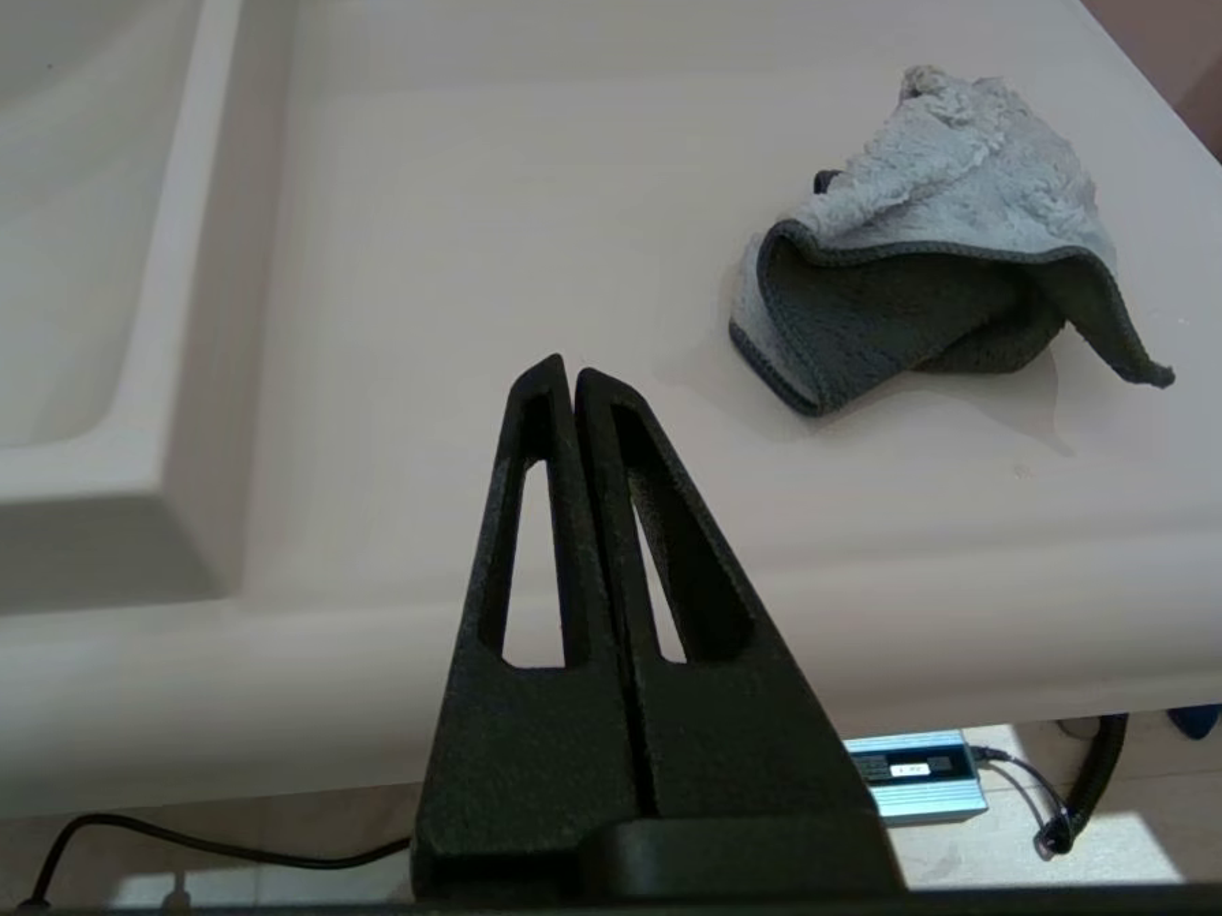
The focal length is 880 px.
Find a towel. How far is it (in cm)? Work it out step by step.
Location: (940, 258)
Edges: (927, 67), (953, 372)
Apparent size = √((953 − 927)² + (372 − 67)²) = 306 px
Actual size ≈ 9.3 cm
Depth = focal length × actual size ÷ apparent size = 880 × 9.3 ÷ 306 = 26.7 cm
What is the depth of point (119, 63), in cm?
40.0
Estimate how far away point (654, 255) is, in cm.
30.7
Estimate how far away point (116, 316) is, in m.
0.322
